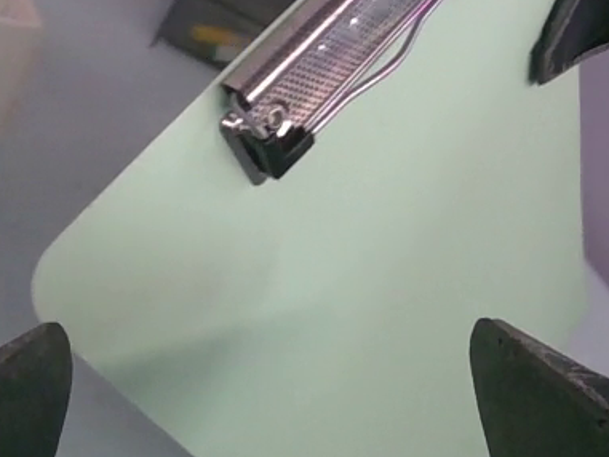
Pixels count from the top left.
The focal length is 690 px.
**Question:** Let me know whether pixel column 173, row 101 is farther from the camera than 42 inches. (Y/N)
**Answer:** N

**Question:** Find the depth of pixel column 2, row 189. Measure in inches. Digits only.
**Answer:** 14.8

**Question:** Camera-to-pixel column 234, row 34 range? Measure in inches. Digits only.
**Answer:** 21.8

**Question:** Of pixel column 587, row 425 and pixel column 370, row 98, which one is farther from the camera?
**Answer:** pixel column 370, row 98

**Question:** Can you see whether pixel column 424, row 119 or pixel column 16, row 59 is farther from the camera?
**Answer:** pixel column 16, row 59

